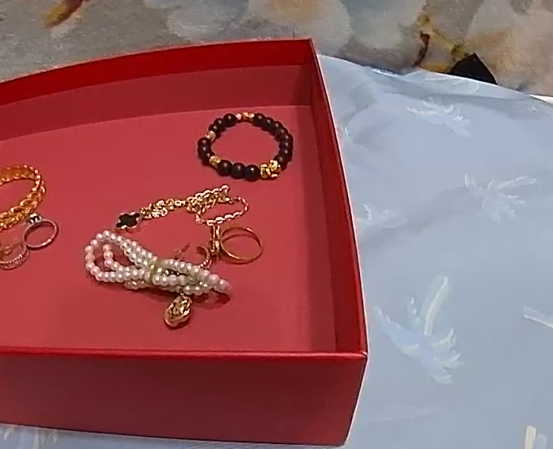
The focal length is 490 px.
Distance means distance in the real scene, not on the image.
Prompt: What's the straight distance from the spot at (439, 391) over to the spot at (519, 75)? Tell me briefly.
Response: Just about 344 mm.

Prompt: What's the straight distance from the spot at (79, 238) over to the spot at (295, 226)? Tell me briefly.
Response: Just about 106 mm.

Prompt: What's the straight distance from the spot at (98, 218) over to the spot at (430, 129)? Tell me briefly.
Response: Just about 204 mm.

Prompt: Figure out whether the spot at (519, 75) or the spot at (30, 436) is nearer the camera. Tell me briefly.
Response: The spot at (30, 436) is nearer the lens.

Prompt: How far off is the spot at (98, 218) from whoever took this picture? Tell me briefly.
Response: I'd estimate 243 mm.

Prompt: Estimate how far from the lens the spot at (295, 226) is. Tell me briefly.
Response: Somewhere near 230 mm.

